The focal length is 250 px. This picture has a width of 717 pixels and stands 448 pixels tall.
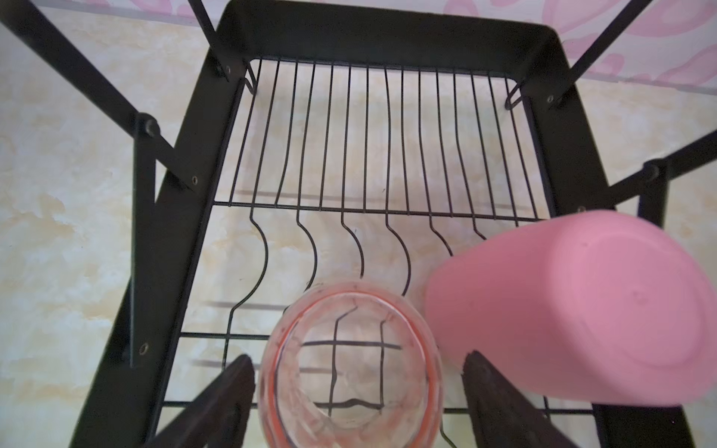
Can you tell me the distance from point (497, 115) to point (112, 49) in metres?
0.423

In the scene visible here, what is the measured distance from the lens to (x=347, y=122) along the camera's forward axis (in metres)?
0.245

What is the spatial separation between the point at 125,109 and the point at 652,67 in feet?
1.737

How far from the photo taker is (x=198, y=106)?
0.175 metres

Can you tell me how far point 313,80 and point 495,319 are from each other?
0.250m

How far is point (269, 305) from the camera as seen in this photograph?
0.194 metres

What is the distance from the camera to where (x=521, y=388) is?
0.111m

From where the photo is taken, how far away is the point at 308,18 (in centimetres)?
21.6

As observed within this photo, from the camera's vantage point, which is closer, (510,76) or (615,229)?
(615,229)

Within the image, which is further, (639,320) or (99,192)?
(99,192)

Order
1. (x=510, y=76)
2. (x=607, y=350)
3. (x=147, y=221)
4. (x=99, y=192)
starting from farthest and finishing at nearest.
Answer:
(x=510, y=76), (x=99, y=192), (x=147, y=221), (x=607, y=350)

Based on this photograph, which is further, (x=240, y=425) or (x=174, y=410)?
(x=174, y=410)

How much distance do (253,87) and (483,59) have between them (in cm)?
22.9

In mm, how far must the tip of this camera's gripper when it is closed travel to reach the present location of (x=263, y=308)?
122

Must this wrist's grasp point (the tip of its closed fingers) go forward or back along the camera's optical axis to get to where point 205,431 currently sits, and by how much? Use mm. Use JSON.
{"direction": "back", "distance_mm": 29}

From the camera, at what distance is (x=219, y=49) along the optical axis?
19.0 cm

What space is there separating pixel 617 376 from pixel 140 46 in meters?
0.443

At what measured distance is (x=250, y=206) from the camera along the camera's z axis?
8.01 inches

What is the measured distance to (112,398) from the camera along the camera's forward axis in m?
0.122

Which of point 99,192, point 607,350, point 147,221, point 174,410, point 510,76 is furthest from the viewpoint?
point 510,76

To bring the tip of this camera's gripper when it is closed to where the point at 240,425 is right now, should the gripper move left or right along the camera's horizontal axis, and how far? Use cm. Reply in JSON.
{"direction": "left", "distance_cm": 3.8}

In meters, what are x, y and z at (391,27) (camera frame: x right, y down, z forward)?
(0.030, -0.164, 0.221)

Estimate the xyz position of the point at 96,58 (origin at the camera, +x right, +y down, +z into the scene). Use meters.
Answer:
(-0.282, -0.170, 0.271)

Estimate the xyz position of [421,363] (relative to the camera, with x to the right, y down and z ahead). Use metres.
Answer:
(0.022, 0.044, 0.086)

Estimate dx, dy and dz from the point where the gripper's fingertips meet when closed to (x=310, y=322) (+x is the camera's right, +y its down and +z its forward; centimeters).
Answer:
(-1.6, -1.7, -0.4)

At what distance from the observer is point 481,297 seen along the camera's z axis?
0.112 meters

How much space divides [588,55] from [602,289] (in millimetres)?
184
